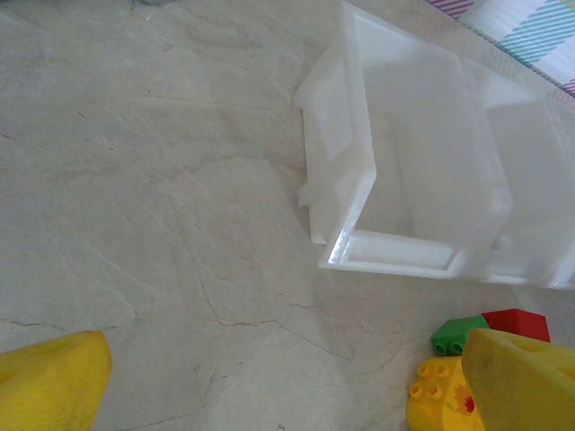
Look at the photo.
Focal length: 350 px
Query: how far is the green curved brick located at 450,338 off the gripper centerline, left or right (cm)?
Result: Should be 12.3 cm right.
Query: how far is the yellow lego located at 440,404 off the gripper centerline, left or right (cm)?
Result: Should be 9.9 cm right.
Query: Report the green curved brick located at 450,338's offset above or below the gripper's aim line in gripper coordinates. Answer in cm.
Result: It's 12.2 cm down in the gripper's frame.
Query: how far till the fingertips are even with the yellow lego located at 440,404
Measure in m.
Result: Close to 0.078 m.
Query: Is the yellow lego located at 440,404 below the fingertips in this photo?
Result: Yes.
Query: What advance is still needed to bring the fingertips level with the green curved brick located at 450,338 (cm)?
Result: 12.4 cm more.
